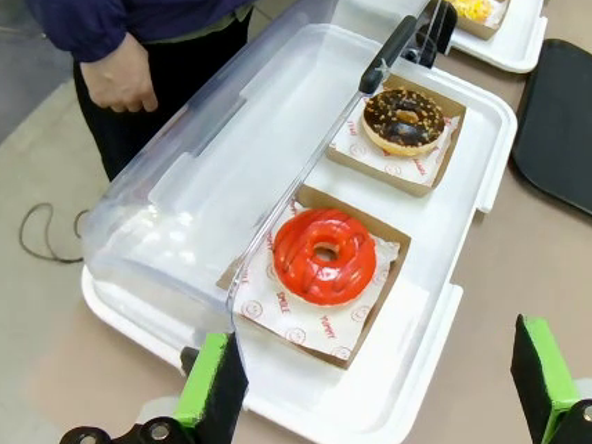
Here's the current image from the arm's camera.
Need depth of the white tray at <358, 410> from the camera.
About 0.386 meters.

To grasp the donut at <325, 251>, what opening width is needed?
About 0.088 meters.

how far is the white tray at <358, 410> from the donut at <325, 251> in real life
About 0.142 meters.

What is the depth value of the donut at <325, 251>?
About 0.441 meters.

